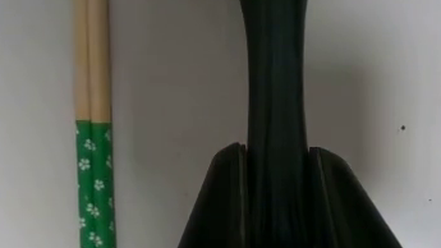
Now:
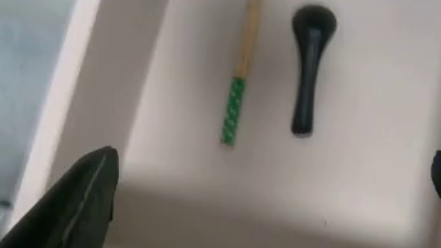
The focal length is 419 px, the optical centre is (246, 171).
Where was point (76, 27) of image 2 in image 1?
out of view
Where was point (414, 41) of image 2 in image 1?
out of view
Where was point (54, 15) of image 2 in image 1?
out of view
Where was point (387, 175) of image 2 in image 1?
out of view
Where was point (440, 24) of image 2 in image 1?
out of view
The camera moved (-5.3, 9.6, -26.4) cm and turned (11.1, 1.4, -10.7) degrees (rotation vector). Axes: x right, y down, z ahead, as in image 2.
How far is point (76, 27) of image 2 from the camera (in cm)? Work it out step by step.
Match in image 1: out of view, so can't triangulate
Depth ≈ 30.2 cm
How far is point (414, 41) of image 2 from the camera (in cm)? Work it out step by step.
Match in image 1: out of view, so can't triangulate
Depth ≈ 45.0 cm
